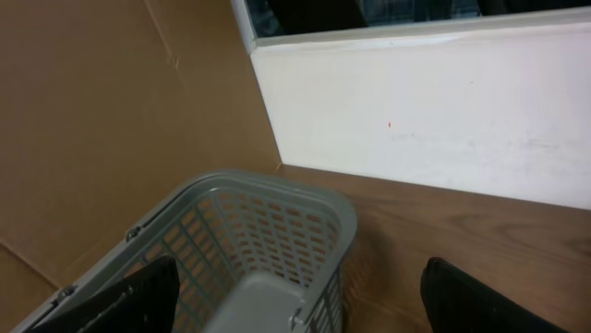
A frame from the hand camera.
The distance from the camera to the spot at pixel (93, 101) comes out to 47 centimeters.
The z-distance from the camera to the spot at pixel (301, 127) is 85 centimeters.
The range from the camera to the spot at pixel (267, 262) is 58 centimeters.
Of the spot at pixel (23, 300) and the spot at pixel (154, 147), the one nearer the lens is the spot at pixel (23, 300).
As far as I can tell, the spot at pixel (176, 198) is 47 centimeters from the camera.
